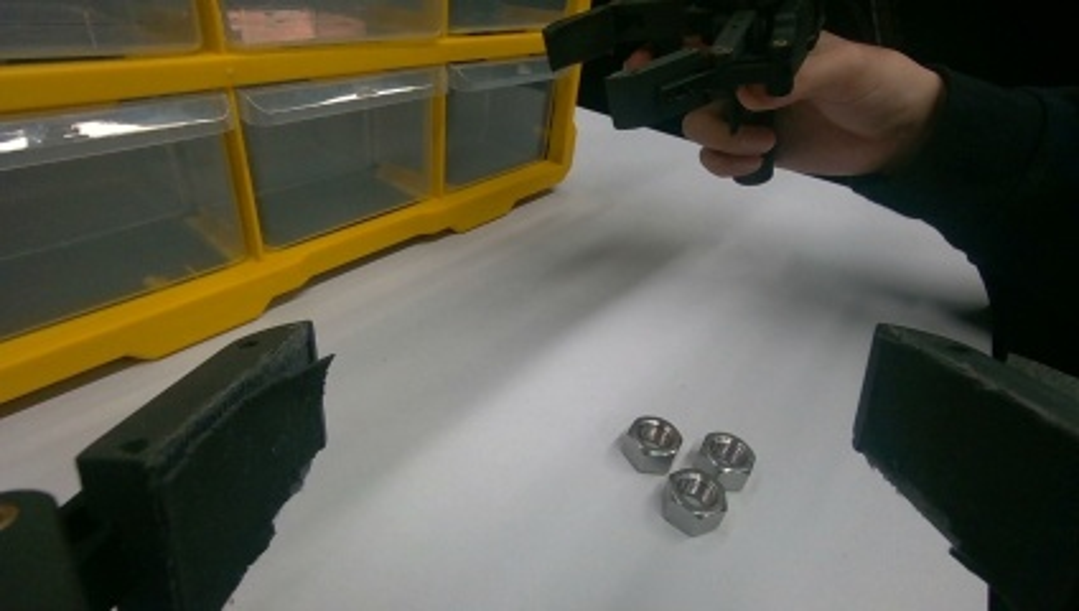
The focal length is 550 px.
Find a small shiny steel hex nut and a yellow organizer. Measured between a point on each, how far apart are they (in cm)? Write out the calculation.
Small shiny steel hex nut: pixel (723, 459), depth ≈ 22.1 cm
Yellow organizer: pixel (159, 118), depth ≈ 20.6 cm
Gap in the image plane ≈ 25.4 cm
Depth gap = 22.1 - 20.6 = 1.5 cm
Total distance = √(gap in the image plane² + depth gap²) = √(25.4² + 1.5²) = 25.4 cm
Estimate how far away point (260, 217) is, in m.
0.268
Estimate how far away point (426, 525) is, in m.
0.194
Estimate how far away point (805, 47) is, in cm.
24.1
